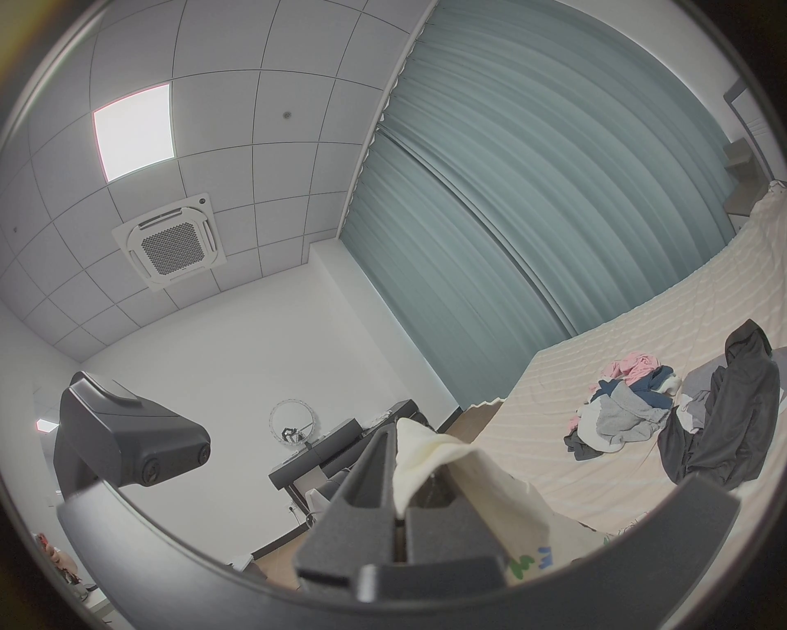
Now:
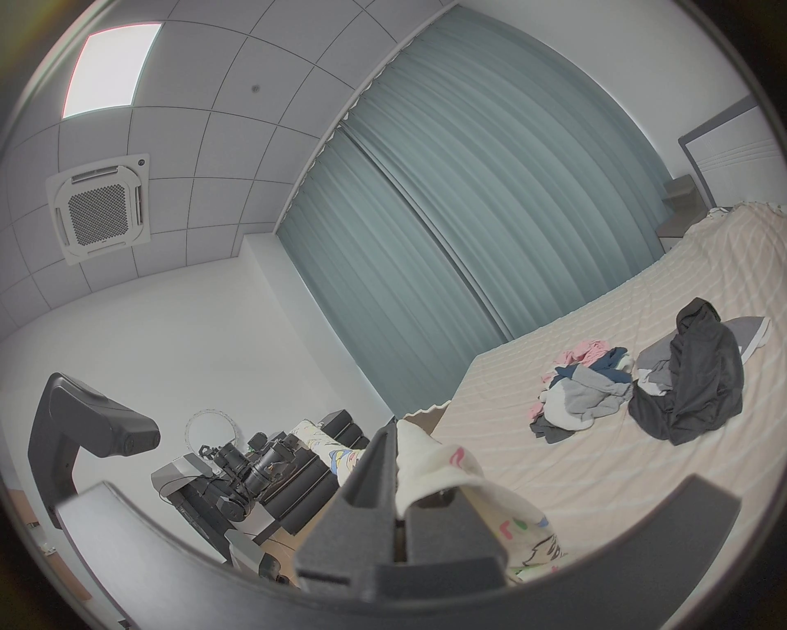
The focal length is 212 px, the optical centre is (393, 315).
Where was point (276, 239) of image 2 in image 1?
[340, 243]
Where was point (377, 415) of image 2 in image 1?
[443, 406]
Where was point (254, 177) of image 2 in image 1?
[309, 193]
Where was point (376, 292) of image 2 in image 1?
[437, 287]
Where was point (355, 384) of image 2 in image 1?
[422, 375]
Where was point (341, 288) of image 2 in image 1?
[404, 285]
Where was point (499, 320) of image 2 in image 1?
[561, 315]
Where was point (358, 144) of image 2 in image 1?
[400, 144]
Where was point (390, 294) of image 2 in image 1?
[451, 289]
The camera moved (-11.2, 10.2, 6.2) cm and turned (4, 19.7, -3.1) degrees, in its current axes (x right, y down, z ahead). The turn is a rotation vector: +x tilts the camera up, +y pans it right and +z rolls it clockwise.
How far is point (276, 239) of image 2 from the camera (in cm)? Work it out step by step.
Match in image 1: (340, 243)
Lens distortion: too large to triangulate
Depth ≈ 253.9 cm
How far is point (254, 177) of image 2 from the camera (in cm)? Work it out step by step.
Match in image 1: (309, 193)
Lens distortion: too large to triangulate
Depth ≈ 165.8 cm
